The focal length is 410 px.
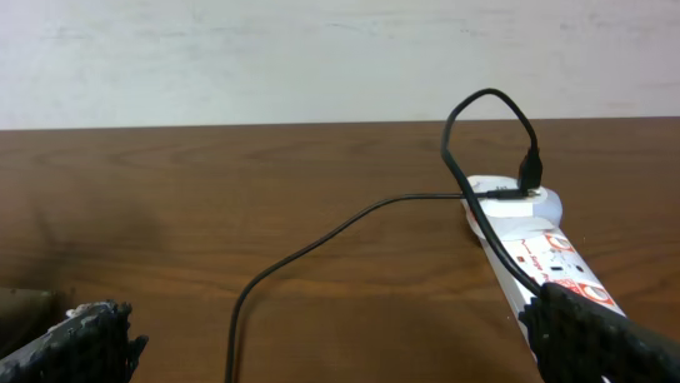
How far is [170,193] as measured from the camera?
44.6 centimetres

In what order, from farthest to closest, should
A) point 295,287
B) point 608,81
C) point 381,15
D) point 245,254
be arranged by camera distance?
point 608,81
point 381,15
point 245,254
point 295,287

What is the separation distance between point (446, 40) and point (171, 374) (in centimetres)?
48.6

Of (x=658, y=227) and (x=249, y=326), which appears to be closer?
(x=249, y=326)

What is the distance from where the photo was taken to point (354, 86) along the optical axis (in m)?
0.564

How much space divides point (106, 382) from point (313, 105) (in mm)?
524

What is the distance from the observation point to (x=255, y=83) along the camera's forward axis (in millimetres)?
563

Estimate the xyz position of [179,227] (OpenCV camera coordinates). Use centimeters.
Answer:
(-15.9, 3.5, 39.3)

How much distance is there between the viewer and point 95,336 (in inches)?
3.04

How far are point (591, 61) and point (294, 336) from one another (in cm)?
53.7

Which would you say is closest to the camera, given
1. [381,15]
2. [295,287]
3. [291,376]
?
[291,376]

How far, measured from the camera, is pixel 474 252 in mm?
359

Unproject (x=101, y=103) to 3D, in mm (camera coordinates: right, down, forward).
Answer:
(-359, -133, 584)

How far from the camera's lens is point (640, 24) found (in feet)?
1.750

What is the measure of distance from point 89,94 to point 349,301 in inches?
20.32

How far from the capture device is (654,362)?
6.3cm

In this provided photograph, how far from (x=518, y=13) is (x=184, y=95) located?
463 millimetres

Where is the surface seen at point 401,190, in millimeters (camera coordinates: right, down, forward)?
(66, -1, 441)

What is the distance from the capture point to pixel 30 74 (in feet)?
1.848

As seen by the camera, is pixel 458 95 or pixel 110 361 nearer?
pixel 110 361

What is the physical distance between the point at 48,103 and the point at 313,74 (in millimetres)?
411

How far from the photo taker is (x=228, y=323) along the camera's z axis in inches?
11.69

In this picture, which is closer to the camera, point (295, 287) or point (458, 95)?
point (295, 287)
